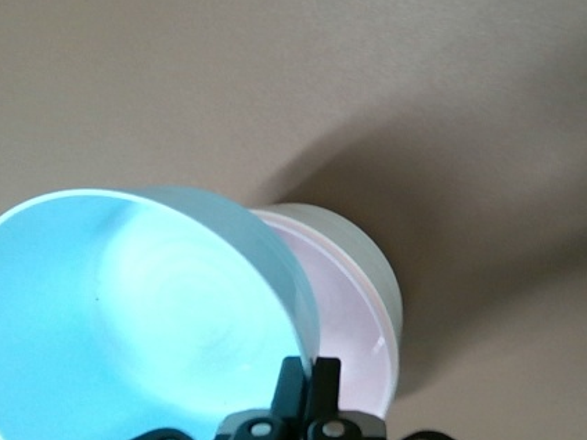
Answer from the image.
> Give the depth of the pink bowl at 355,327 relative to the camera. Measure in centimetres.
23.0 cm
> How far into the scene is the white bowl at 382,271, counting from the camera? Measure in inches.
9.4 in
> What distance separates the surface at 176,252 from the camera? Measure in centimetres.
19.4 cm
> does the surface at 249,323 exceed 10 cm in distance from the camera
yes
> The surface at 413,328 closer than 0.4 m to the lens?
yes
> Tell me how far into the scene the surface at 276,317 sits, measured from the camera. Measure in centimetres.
19.1 cm
